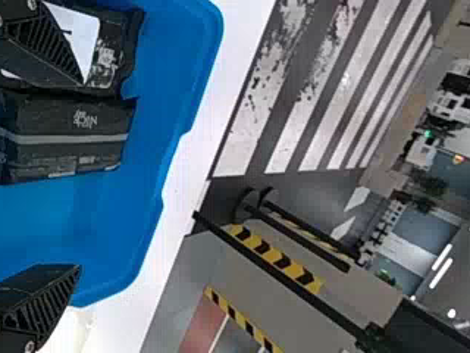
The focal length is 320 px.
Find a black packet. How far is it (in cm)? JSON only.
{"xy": [58, 136], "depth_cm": 26.4}
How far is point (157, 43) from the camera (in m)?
0.313
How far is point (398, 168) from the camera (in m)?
7.868
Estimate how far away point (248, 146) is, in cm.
222.4
